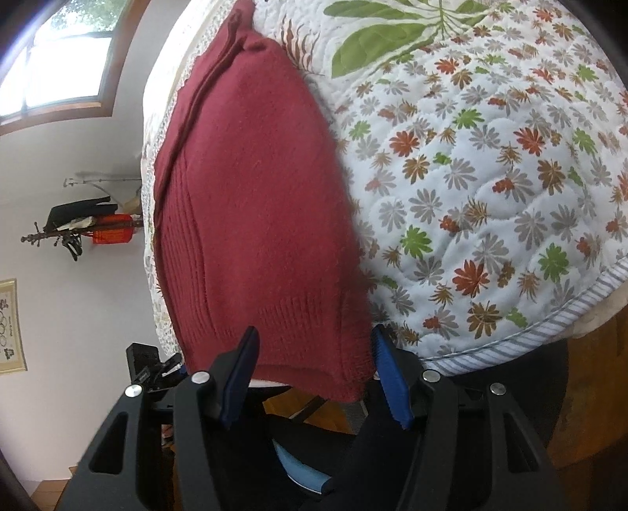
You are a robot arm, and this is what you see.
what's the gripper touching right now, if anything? its jaws are around the ribbed edge of a red knitted garment.
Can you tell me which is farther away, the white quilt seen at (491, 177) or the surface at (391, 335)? the surface at (391, 335)
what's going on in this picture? a gripper is reaching over a bed with a leaf-patterned white quilt, where a red knitted garment is laid out, with a window and some things hanging on the wall in the background.
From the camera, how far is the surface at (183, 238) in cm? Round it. 32 cm
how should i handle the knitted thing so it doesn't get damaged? grip it gently and lift it slowly so the knit doesn't stretch or snag.
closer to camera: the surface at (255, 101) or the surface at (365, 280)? the surface at (365, 280)
